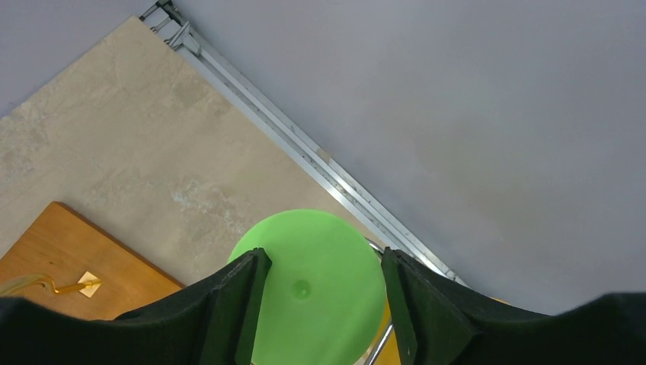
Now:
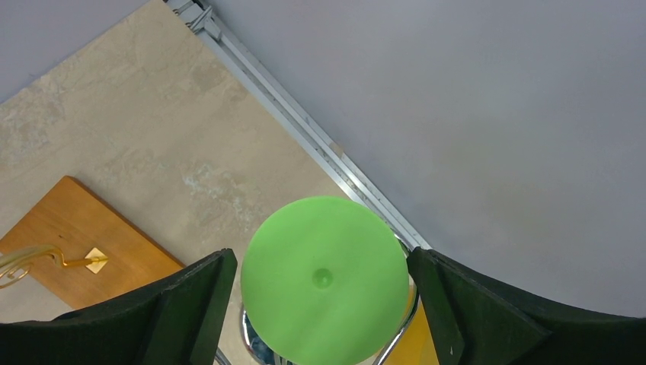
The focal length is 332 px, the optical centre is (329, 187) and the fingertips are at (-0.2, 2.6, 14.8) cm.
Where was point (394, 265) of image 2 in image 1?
[369, 270]
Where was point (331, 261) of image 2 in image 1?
[310, 272]
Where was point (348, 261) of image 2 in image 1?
[325, 270]
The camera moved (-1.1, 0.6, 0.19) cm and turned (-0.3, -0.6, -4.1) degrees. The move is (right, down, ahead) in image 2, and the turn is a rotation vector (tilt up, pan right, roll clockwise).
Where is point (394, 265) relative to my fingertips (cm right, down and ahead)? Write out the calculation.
Match in image 1: (369, 270)
Lens distortion: small
Corrected for the turn = (369, 270) rotated by (0.3, 0.6, 4.1) degrees = (366, 271)
Parallax in x = 366 - 394 = -28 px
Pixels from centre = 366 - 329 = 37 px
Depth = (focal length · move right - pixels from centre · move ahead) / parallax = (332 · (-1.1) - 37 · 0.19) / (-28) = (-365.2 - 7.03) / (-28) = -372.23 / (-28) = 13.3 cm
Right of the camera = (x - centre x) · depth / focal length = (394 - 329) · 13.3 / 332 = 2.6 cm
Down from the camera = (y - centre y) · depth / focal length = (265 - 187) · 13.3 / 332 = 3.1 cm
From the fingertips = (right, down, depth) - fingertips = (2.6, 3.1, 13.3) - (-0.2, 2.6, 14.8) = (2.8, 0.5, -1.5) cm
Between the fingers? maybe
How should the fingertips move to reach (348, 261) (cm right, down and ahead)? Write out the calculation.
Match in image 1: (325, 270)
Lens distortion: small
Corrected for the turn = (325, 270) rotated by (0.3, 0.6, 4.1) degrees = (323, 268)
Parallax in x = 323 - 348 = -25 px
Pixels from centre = 323 - 329 = -6 px
Depth = (focal length · move right - pixels from centre · move ahead) / parallax = (332 · (-1.1) - (-6) · 0.19) / (-25) = (-365.2 - (-1.14)) / (-25) = -364.06 / (-25) = 14.6 cm
Right of the camera = (x - centre x) · depth / focal length = (348 - 329) · 14.6 / 332 = 0.8 cm
Down from the camera = (y - centre y) · depth / focal length = (261 - 187) · 14.6 / 332 = 3.3 cm
From the fingertips = (right, down, depth) - fingertips = (0.8, 3.3, 14.6) - (-0.2, 2.6, 14.8) = (1.0, 0.7, -0.2) cm
Between the fingers? yes
